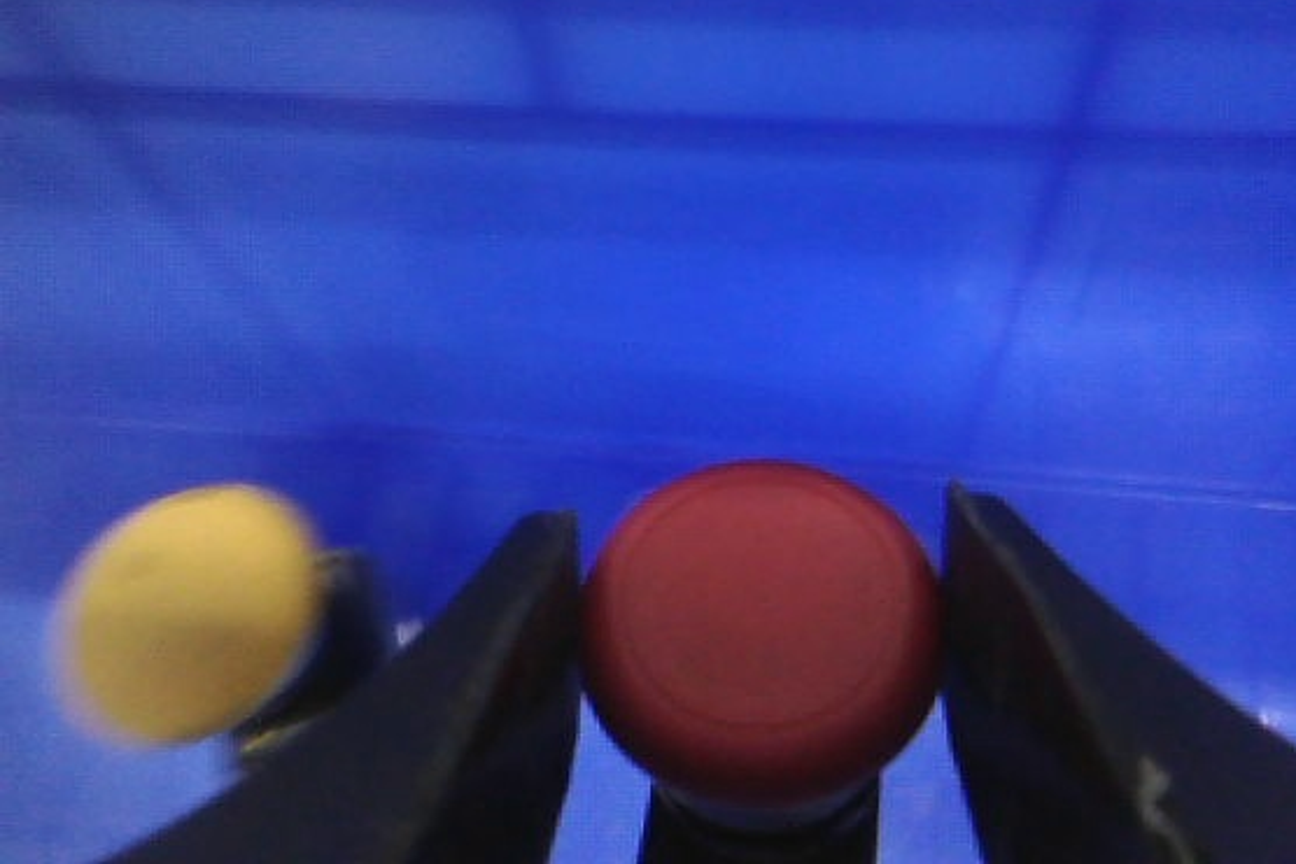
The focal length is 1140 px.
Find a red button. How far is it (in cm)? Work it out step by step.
Location: (758, 602)
Endpoints: (583, 634), (938, 634)
Span in pixels = 938 − 583 = 355 px
Actual span ≈ 3.1 cm
Depth = focal length × actual span / span in pixels = 1140 × 3.1 / 355 = 10.0 cm
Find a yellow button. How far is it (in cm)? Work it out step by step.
Location: (189, 618)
Endpoints: (59, 613), (320, 613)
Span in pixels = 320 − 59 = 261 px
Actual span ≈ 4.0 cm
Depth = focal length × actual span / span in pixels = 1140 × 4.0 / 261 = 17.5 cm
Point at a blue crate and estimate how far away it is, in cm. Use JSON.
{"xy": [448, 201], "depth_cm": 18.3}
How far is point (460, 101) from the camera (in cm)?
16.1
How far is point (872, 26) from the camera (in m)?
0.144
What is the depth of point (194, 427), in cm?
27.3
